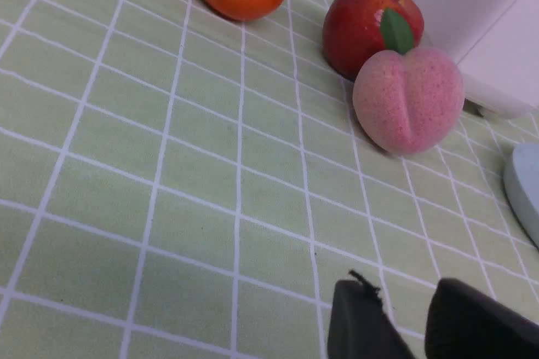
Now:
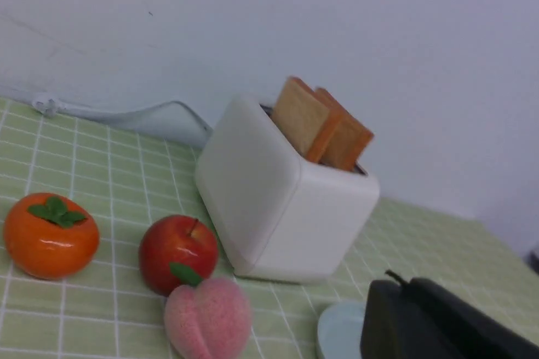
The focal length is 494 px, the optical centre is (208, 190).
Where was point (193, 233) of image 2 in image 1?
[400, 1]
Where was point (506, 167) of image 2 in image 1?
out of view
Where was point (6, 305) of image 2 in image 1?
[188, 26]
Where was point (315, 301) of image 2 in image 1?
[500, 140]
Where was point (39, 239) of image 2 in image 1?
out of view
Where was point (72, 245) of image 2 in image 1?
out of view
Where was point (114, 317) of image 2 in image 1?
[294, 77]
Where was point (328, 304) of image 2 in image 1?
[513, 147]
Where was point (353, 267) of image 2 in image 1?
[538, 125]
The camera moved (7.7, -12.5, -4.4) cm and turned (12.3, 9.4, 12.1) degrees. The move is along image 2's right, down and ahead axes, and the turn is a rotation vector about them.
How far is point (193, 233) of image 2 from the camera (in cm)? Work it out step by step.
In image 1: (400, 1)
Lens distortion: small
Without the rotation = (400, 1) rotated by (-12.3, -9.4, -12.1) degrees = (275, 96)
Disparity in y = 96 - 233 = -137 px
Pixels from centre = 96 - 190 = -94 px
Depth = (focal length · move down - pixels from centre · move ahead) / disparity = (494 · (-12.5) - (-94) · (-4.4)) / (-137) = (-6175 - 413.6) / (-137) = -6588.6 / (-137) = 48.1 cm
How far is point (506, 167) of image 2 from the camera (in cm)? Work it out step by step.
In image 1: out of view, so can't triangulate
Estimated depth ≈ 100.6 cm
